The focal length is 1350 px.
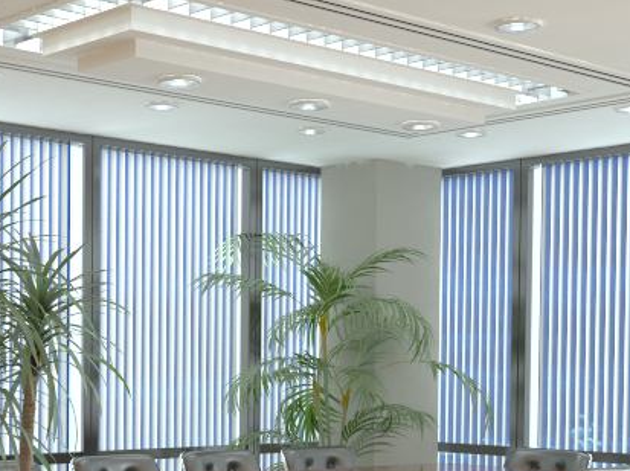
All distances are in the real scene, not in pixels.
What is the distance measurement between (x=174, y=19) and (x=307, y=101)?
125 centimetres

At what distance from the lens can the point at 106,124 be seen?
363 inches

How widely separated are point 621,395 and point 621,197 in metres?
1.47

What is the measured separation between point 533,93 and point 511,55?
4.02 ft

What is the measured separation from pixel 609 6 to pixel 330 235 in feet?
16.1

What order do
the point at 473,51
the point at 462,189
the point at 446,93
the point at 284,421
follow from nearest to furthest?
the point at 473,51 < the point at 446,93 < the point at 284,421 < the point at 462,189

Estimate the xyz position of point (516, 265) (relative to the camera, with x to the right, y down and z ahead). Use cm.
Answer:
(156, 26, 1088)

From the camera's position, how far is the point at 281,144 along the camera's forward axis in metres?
10.1

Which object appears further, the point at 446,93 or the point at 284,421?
the point at 284,421

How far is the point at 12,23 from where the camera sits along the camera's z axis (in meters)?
6.60

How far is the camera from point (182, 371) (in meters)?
10.3

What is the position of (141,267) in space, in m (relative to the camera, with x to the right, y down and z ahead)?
(-1.29, 0.23, 10.02)

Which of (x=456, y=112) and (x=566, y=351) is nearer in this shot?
(x=456, y=112)

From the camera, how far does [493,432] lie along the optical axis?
1107 cm

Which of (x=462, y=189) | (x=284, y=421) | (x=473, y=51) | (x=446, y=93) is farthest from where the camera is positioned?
(x=462, y=189)

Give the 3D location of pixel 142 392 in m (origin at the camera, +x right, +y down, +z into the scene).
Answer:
(-1.29, 1.17, 9.99)

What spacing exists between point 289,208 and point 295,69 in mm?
4124

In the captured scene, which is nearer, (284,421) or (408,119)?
(408,119)

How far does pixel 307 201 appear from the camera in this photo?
11356mm

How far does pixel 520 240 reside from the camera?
10868 mm

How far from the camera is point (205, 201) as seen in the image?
34.5 feet

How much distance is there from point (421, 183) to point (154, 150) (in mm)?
2357

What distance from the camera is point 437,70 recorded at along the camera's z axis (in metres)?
7.78
